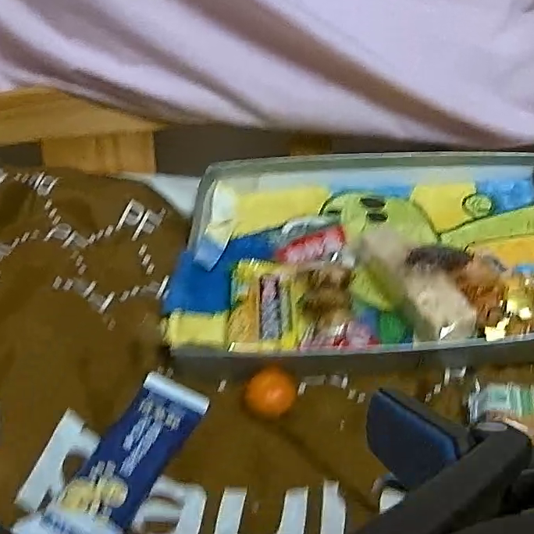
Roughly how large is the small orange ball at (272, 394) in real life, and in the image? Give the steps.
Actual size ≈ 3.3 cm
Endpoints: (253, 375), (288, 410)
Size in the image = √((288 - 253)² + (410 - 375)²) = 49 px
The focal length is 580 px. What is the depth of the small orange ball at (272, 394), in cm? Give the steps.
Distance = focal length · actual size / size in the image = 580 · 3.3 / 49 = 39.1 cm
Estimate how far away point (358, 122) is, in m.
0.562
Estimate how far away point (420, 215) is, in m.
0.523
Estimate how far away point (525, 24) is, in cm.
54.7
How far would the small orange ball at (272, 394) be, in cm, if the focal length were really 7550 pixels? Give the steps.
Distance = focal length · actual size / size in the image = 7550 · 3.3 / 49 = 508.5 cm
